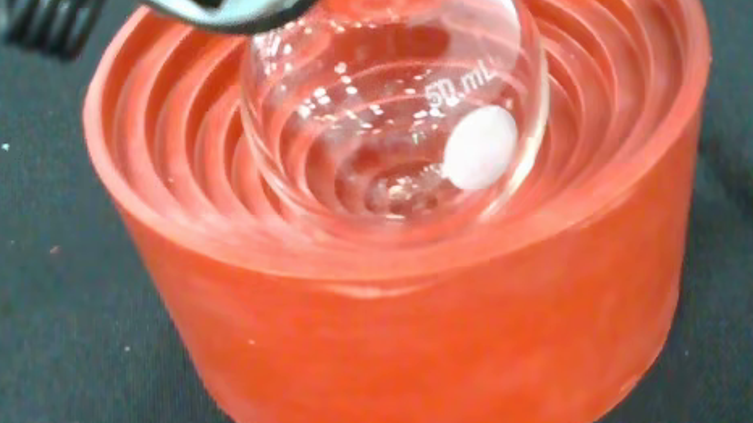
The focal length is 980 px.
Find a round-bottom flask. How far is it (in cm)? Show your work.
Pixel: (395, 105)
Edge pixels: (261, 168), (524, 6)
Size in the image = √((524 − 261)² + (168 − 6)²) = 309 px
True size ≈ 4.7 cm
Depth = focal length × true size / size in the image = 980 × 4.7 / 309 = 14.9 cm
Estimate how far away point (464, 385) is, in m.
0.140
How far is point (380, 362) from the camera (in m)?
0.135
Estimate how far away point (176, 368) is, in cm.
18.1
